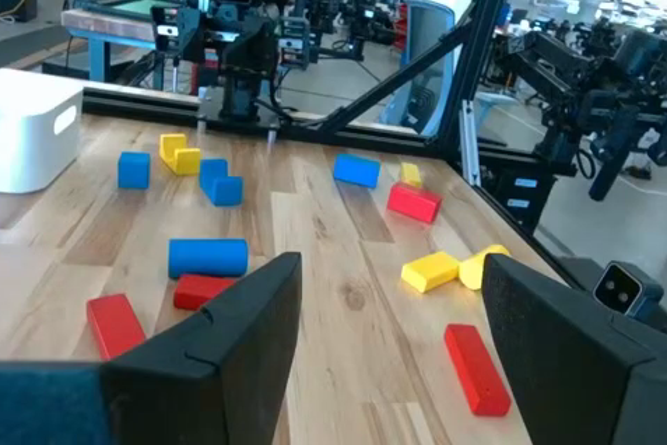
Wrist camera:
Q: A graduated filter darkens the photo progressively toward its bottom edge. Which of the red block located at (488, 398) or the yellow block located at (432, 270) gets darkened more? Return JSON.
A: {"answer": "the red block"}
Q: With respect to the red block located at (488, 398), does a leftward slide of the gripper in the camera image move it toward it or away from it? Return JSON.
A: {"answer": "away from it"}
